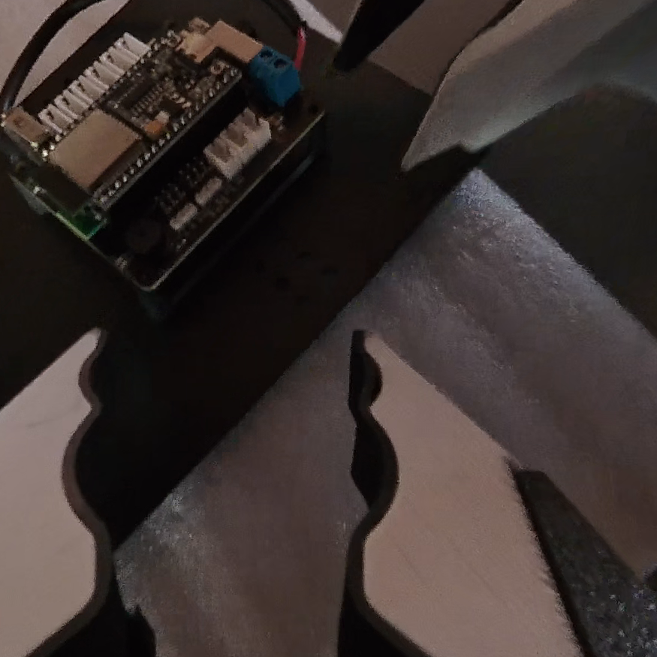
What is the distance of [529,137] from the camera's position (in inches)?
7.74

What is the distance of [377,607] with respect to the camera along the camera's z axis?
70mm

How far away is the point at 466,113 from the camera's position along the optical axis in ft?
0.469

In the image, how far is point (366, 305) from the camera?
6.69 inches

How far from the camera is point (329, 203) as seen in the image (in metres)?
0.177

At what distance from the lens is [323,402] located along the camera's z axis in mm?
160

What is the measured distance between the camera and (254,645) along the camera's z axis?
137 mm
